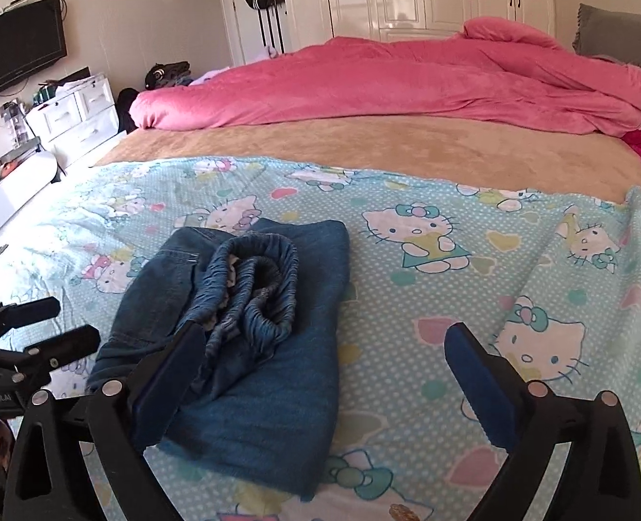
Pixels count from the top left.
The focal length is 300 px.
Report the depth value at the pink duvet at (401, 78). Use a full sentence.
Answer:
The estimated depth of the pink duvet at (401, 78) from the camera is 58.0 cm.
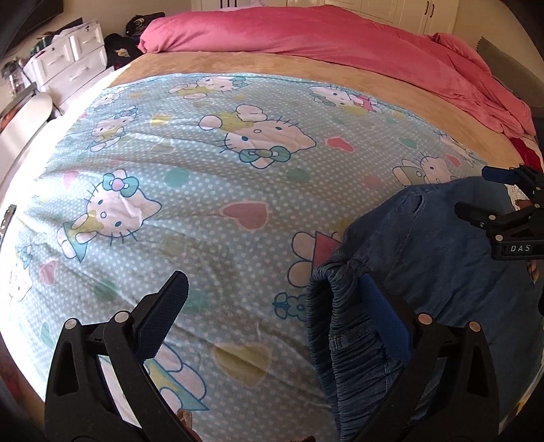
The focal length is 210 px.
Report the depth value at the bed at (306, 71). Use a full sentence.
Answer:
The estimated depth of the bed at (306, 71) from the camera is 33.9 cm.
